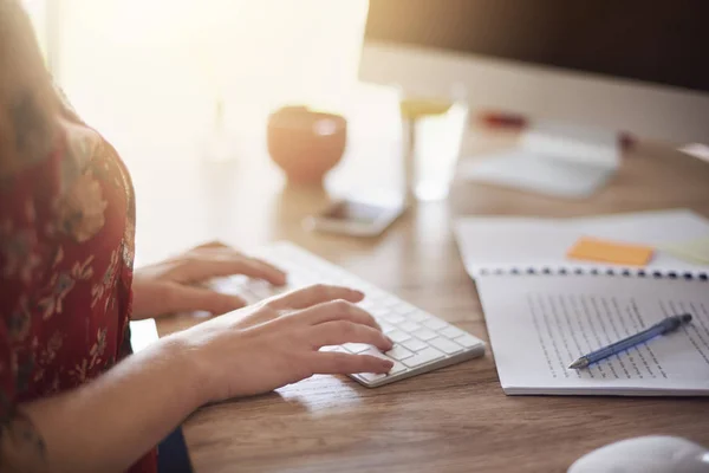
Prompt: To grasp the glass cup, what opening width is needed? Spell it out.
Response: Seven centimetres

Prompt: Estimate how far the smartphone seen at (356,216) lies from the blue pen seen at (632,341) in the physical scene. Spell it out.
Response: Forty-five centimetres

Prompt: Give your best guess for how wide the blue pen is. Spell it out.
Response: One centimetre

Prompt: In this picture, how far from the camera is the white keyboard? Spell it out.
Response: One hundred twenty-nine centimetres

